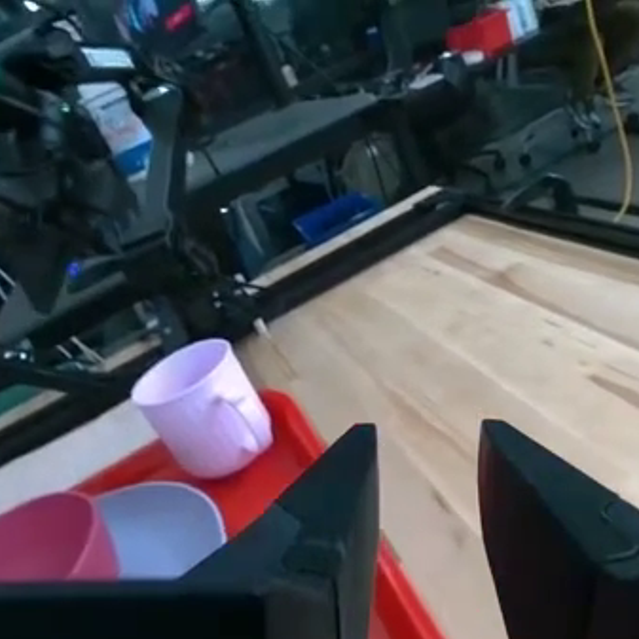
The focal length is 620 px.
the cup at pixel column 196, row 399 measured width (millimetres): 79
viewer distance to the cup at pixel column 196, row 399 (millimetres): 455
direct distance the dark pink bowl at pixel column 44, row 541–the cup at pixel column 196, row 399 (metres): 0.136
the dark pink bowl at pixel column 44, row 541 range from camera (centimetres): 40.7
